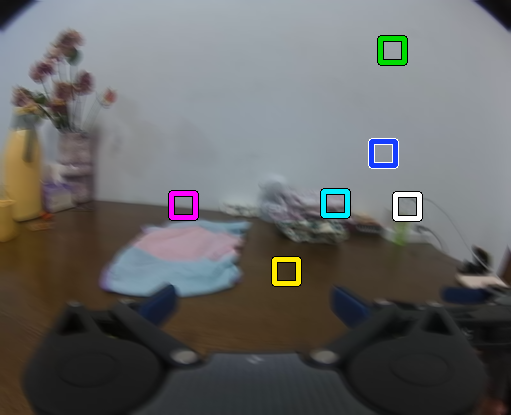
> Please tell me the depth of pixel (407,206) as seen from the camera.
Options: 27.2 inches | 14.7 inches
27.2 inches
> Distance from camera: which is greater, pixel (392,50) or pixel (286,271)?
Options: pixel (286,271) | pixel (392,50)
pixel (392,50)
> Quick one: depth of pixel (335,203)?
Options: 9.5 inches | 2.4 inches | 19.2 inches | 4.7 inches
19.2 inches
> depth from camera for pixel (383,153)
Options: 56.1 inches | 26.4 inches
26.4 inches
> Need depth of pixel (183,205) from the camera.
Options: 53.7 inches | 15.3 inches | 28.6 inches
28.6 inches
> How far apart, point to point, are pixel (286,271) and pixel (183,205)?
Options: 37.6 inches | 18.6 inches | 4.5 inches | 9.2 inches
18.6 inches
